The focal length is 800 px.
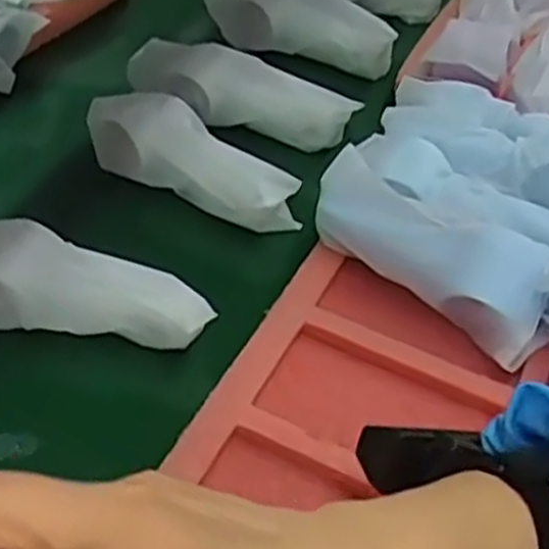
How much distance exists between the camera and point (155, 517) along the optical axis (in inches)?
9.10

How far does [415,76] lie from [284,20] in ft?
0.50

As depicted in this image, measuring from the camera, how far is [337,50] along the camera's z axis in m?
0.75

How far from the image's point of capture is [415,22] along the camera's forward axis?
2.724 feet

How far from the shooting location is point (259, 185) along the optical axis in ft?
1.92

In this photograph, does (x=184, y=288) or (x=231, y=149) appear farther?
(x=231, y=149)

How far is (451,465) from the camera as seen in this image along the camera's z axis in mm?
369

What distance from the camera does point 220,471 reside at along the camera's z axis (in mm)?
459

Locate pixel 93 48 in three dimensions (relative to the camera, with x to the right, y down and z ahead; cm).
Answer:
(-19.2, -24.0, 84.4)

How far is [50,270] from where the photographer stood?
0.51 meters

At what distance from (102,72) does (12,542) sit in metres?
0.73

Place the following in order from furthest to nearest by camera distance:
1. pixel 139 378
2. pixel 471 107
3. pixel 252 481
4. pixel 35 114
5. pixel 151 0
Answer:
pixel 151 0 → pixel 35 114 → pixel 471 107 → pixel 139 378 → pixel 252 481

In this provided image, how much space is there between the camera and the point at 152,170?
2.047ft

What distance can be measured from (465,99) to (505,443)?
0.32 m

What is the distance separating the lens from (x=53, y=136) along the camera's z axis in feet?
2.60

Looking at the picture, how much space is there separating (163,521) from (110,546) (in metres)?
0.02

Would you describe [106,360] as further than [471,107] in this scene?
No

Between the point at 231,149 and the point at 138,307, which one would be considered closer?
the point at 138,307

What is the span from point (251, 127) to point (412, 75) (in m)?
0.14

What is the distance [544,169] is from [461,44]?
15.9 centimetres

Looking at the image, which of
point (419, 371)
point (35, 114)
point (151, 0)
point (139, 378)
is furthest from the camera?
point (151, 0)

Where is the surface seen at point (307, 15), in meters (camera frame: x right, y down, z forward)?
(0.031, -0.242, 0.750)

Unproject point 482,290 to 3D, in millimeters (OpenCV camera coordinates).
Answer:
(128, 10, 496)
